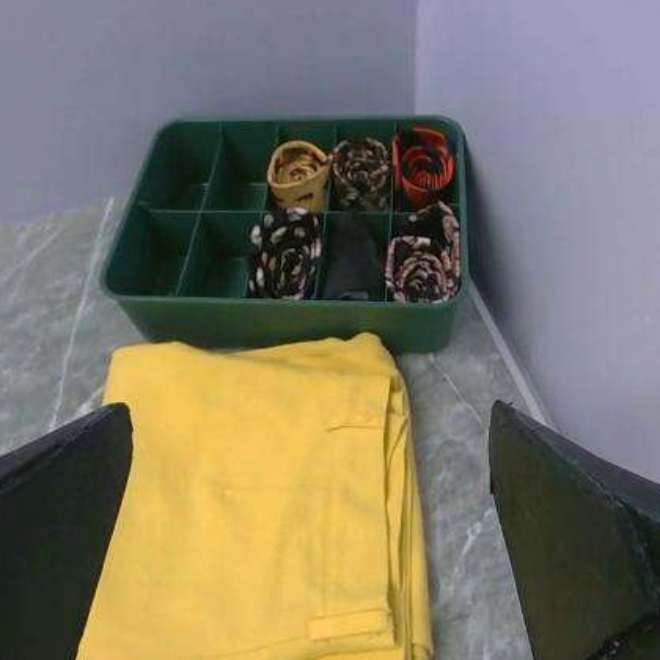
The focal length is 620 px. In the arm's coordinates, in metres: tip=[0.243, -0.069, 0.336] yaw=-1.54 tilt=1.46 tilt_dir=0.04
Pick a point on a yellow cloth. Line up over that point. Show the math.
Yellow cloth: at (261, 596)
Spot straight below the gripper: (366, 625)
Gap right in the picture: about -0.071 m
Gap up in the picture: about 0.022 m
Picture right, in the arm's axes = (cos(yaw), sin(yaw)) = (cos(-1.54), sin(-1.54)) = (0.031, -1.000)
Picture up, in the arm's axes = (-sin(yaw), cos(yaw)) = (1.000, 0.031)
Move = gap right * picture right + gap up * picture up = -0.071 * (0.031, -1.000) + 0.022 * (1.000, 0.031) = (0.020, 0.072) m
New position = tip + move = (0.243, -0.069) + (0.020, 0.072) = (0.263, 0.003) m
Length of the move = sqrt(0.020^2 + 0.072^2) = 0.075 m
Lined up to begin with (within 0.02 m)? 0.075 >= 0.02, so no
